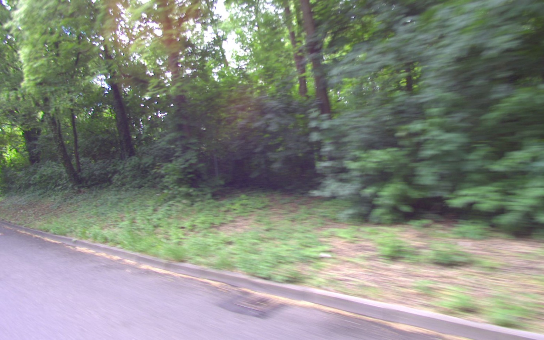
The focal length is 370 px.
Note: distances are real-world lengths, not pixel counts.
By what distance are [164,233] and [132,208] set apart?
3.22 meters

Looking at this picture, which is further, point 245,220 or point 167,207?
point 167,207

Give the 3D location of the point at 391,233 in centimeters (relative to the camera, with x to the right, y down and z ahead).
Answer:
(178, 93, 554)

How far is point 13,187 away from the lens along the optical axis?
23684 mm

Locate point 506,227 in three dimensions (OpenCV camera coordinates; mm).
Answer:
(3462, 839, 5546)

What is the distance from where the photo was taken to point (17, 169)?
26.4m

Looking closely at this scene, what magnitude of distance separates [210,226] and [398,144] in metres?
4.53

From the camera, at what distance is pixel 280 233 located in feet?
23.4

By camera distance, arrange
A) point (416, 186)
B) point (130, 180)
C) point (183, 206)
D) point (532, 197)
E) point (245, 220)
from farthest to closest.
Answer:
point (130, 180), point (183, 206), point (245, 220), point (416, 186), point (532, 197)

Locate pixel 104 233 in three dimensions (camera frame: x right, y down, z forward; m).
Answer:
(-4.17, 1.53, 8.91)

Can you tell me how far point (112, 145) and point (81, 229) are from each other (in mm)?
10970

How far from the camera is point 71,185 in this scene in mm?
16454

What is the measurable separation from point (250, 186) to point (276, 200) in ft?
8.84

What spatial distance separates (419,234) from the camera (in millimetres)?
5783

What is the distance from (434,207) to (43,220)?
42.4 feet

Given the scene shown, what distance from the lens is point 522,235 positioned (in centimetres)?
535

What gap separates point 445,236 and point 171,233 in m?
5.41

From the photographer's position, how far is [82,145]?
2274 cm

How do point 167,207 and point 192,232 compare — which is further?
point 167,207

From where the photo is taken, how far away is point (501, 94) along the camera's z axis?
560cm

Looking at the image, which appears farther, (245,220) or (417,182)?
(245,220)

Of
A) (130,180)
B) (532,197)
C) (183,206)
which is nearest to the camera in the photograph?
(532,197)

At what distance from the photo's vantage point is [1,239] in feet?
33.1
